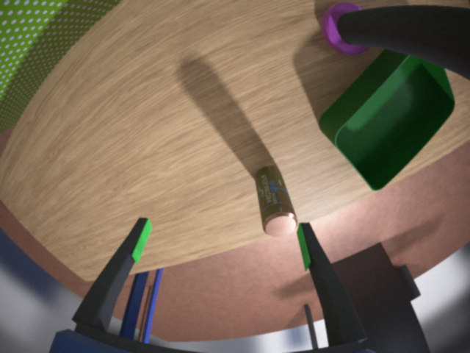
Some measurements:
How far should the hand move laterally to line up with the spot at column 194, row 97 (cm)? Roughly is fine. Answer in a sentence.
The lateral offset of the spot at column 194, row 97 from the gripper fingertips is 6 centimetres to the left.
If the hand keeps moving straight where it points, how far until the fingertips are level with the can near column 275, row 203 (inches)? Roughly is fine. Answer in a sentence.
The forward offset of the can near column 275, row 203 from the gripper's fingertips along the gripper's pointing direction is 6 inches.
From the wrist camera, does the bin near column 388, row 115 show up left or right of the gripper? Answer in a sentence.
The bin near column 388, row 115 is positioned to the gripper's right.
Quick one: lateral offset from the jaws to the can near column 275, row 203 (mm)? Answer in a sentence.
Centering the tool tip on the can near column 275, row 203 calls for a sideways translation of 63 millimetres to the right.
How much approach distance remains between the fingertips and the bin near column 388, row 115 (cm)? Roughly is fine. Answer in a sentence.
In the gripper's forward direction, the gap from the tips to the bin near column 388, row 115 measures 26 centimetres.
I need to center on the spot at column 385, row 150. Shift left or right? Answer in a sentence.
Aligning the TCP with the spot at column 385, row 150 requires a shift to the right.
